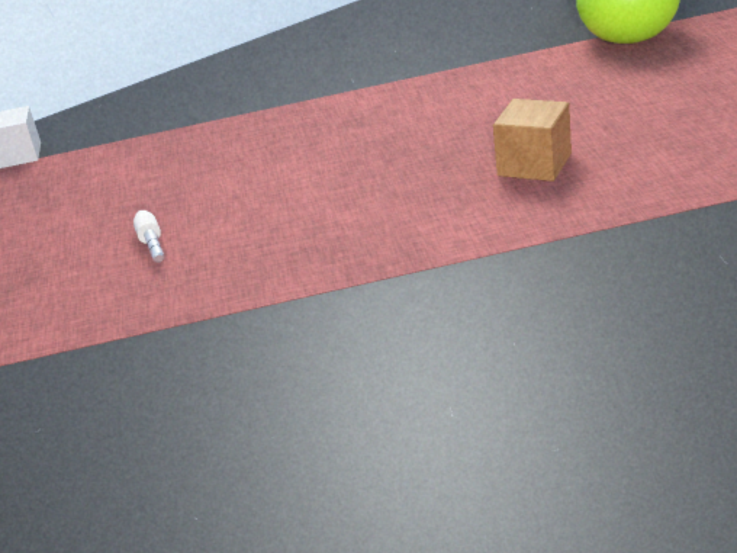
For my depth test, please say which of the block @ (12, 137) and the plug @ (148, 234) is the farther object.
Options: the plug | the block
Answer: the block
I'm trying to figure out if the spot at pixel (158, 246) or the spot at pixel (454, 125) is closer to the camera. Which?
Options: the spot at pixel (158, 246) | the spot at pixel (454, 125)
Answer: the spot at pixel (158, 246)
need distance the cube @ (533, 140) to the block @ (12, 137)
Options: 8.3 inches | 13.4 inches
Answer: 13.4 inches
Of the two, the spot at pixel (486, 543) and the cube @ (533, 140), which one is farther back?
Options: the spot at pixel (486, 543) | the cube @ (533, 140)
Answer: the cube @ (533, 140)
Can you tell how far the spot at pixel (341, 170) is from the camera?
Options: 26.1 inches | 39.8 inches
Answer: 26.1 inches
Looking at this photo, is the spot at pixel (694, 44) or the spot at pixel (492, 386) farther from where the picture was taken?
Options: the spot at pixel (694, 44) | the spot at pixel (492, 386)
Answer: the spot at pixel (694, 44)
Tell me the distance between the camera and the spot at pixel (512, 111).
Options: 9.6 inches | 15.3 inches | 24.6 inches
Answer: 24.6 inches
